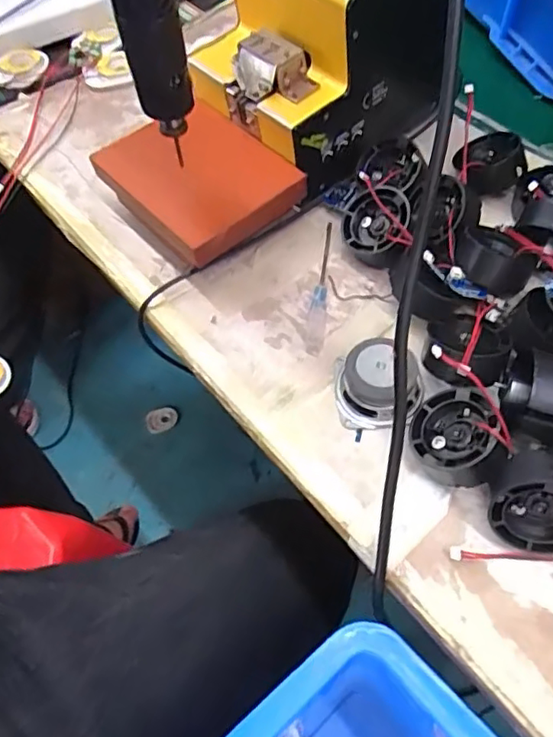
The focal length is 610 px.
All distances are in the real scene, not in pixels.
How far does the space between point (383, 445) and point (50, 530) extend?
0.36m

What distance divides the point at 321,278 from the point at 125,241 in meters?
0.16

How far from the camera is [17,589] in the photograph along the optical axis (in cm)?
46.2

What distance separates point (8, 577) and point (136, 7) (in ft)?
1.30

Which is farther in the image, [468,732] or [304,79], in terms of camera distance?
[304,79]

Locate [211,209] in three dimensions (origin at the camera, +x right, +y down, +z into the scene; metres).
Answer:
(-0.044, -0.112, 0.434)

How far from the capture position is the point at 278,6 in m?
0.44

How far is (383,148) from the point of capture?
0.47m

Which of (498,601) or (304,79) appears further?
(304,79)

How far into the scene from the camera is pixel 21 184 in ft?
1.78

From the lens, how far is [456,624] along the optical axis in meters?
0.32

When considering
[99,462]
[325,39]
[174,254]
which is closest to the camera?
[325,39]

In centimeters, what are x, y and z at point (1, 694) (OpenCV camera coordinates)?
(-16.2, 19.3, 39.0)

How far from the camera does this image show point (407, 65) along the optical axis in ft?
1.58

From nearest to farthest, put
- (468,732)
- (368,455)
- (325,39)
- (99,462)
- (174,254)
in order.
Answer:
(468,732)
(368,455)
(325,39)
(174,254)
(99,462)

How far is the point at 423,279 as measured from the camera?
15.30 inches

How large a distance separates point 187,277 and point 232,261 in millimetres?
37

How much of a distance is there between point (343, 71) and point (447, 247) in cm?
14.7

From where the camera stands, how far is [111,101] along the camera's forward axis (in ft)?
1.93

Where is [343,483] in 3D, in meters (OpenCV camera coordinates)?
(0.040, 0.068, 0.364)

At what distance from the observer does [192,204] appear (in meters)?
0.44

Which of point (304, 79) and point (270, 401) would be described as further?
point (304, 79)

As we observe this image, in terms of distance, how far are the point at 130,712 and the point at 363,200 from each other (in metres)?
0.37
